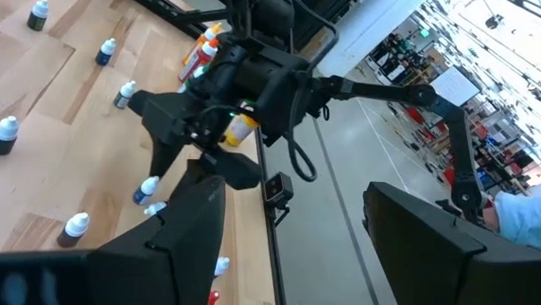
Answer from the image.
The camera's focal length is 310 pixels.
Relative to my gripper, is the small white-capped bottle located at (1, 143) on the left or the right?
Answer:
Left
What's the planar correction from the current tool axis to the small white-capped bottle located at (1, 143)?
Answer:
Left 27.3cm, then down 5.1cm
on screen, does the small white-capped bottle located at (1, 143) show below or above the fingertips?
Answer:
Above
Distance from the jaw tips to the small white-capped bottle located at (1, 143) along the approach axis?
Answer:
17.9cm
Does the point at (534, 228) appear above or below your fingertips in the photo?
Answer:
Below
